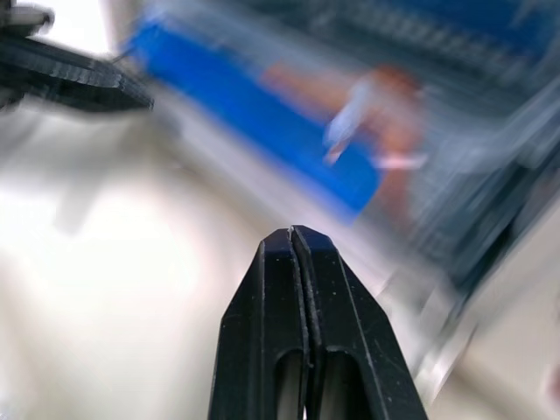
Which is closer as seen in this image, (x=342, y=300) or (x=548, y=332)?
(x=342, y=300)

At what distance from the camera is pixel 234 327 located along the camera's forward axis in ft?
0.198

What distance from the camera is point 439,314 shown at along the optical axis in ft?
0.412

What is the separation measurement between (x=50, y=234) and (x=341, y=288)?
17.9cm

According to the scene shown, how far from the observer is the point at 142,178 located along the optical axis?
0.714 ft

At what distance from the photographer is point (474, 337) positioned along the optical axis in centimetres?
11.8

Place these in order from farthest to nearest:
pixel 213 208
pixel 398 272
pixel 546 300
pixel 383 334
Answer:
pixel 213 208 > pixel 398 272 > pixel 546 300 > pixel 383 334

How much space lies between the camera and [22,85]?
0.515ft

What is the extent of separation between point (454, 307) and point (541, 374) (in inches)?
1.20

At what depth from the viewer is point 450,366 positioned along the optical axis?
4.69 inches

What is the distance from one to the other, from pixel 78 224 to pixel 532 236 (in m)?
0.205

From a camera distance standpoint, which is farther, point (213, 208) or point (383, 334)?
point (213, 208)

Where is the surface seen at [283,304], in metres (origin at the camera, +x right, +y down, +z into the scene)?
(0.002, 0.018, 0.063)

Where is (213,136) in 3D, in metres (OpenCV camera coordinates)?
(-0.032, -0.038, 0.179)

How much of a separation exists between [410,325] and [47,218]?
19.4 cm

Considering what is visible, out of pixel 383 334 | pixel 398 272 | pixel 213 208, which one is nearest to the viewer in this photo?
pixel 383 334

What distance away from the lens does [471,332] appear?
0.118 m

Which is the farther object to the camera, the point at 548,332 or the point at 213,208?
the point at 213,208

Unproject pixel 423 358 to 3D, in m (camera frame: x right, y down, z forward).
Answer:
(0.051, 0.051, 0.118)

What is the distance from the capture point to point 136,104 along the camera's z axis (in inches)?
6.97

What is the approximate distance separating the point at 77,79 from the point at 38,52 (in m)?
0.019

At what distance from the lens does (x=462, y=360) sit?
12.4 cm

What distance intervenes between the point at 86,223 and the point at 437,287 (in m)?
0.180
